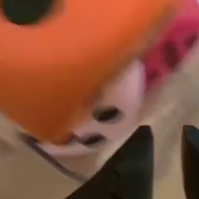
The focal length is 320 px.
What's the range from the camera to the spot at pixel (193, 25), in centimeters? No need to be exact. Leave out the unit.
26
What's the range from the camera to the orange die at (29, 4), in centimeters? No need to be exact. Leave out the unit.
9
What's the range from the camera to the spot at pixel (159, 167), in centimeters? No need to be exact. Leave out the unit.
27
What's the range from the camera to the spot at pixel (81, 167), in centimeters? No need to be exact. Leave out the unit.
25
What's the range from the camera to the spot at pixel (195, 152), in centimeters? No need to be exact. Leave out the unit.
8
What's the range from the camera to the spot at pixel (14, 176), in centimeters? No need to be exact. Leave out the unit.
23
